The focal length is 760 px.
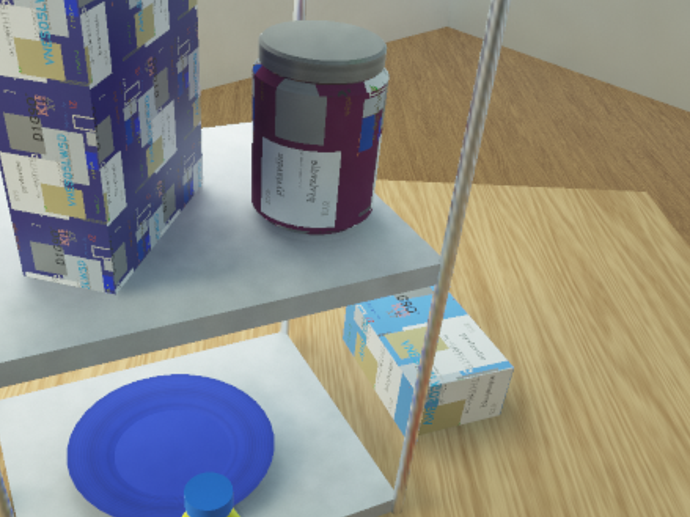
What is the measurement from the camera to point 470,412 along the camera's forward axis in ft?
2.478

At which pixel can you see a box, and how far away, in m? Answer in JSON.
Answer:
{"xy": [456, 370], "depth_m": 0.731}

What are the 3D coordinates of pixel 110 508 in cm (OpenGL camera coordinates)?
(-19.3, -20.5, -59.8)

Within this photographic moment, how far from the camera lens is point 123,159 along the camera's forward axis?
43.7 cm

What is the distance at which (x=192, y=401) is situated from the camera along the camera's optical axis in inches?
28.33

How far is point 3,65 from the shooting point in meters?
0.389

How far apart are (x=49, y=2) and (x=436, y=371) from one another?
19.02 inches

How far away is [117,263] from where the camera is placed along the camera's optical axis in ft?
1.475

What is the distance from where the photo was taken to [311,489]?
2.138ft

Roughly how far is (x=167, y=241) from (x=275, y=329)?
369 millimetres

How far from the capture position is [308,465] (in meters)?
0.674

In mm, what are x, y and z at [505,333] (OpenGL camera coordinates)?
(189, -90, -896)

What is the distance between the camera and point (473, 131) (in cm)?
46.3
